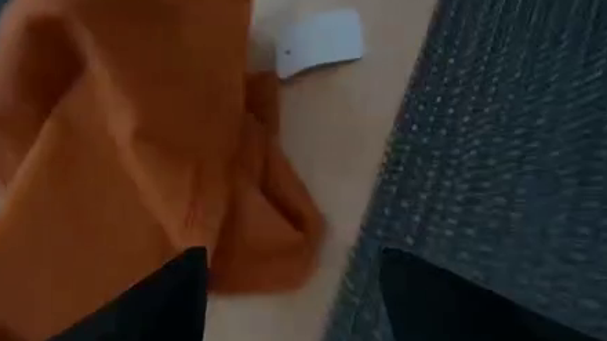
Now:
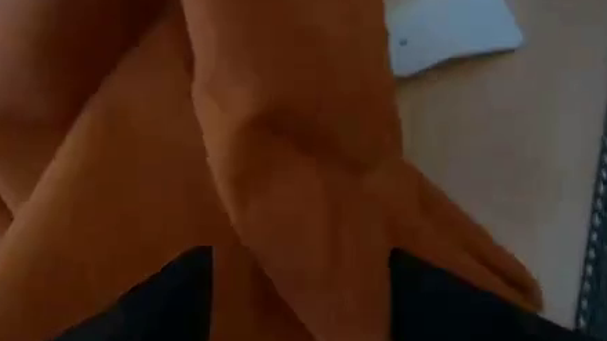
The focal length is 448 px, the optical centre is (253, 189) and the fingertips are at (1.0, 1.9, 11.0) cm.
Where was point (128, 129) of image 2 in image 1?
[71, 131]
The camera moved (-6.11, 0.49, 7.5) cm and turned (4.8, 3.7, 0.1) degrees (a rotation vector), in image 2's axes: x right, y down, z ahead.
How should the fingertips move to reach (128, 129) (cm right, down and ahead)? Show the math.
Match in image 1: (71, 131)
Lens distortion: small
Without the rotation = (71, 131) rotated by (-4.8, -3.7, -0.1) degrees = (38, 168)
Shift in x = 38 - 128 = -90 px
Pixels from centre = 38 - 253 = -215 px
Depth = (focal length * move right - pixels from centre * move ahead) / shift = (448 * (-6.11) - (-215) * 7.5) / (-90) = (-2737.28 - (-1612.5)) / (-90) = -1124.78 / (-90) = 12.5 cm
Right of the camera = (x - centre x) * depth / focal length = (128 - 253) * 12.5 / 448 = -3.5 cm
Down from the camera = (y - centre y) * depth / focal length = (129 - 189) * 12.5 / 448 = -1.7 cm
Offset = (right, down, depth) - fingertips = (-3.5, -1.7, 12.5) - (1.0, 1.9, 11.0) = (-4.5, -3.6, 1.5) cm
Between the fingers? no
